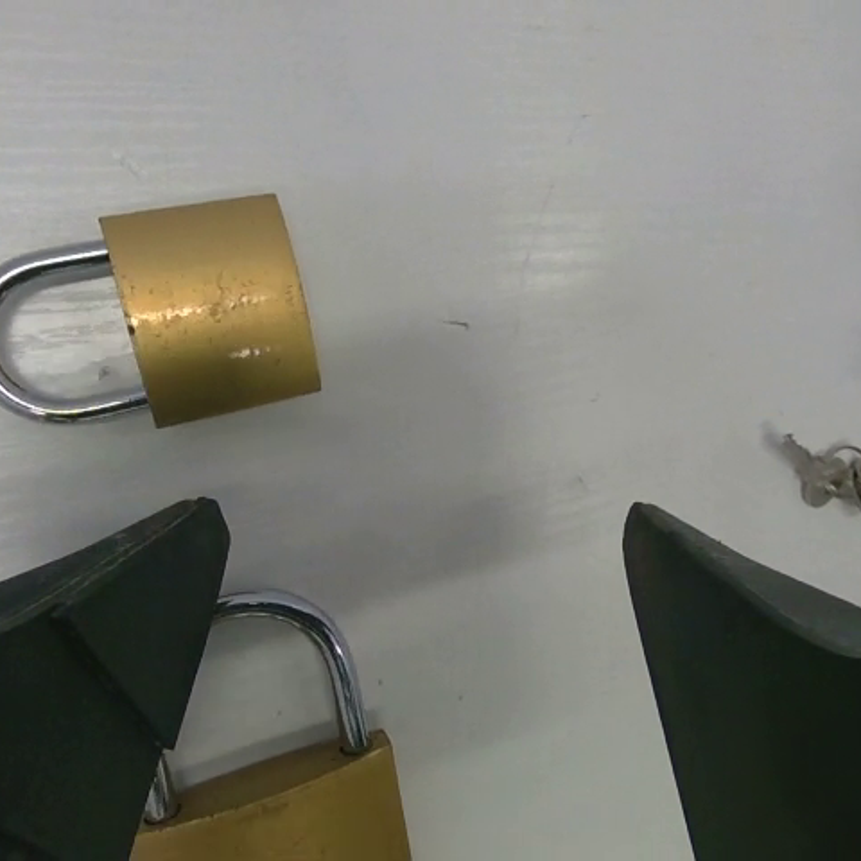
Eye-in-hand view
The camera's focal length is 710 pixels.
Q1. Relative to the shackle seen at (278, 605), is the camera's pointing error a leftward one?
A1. no

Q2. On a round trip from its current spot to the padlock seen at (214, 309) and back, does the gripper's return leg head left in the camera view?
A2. no

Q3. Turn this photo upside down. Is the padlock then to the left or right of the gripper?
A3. right

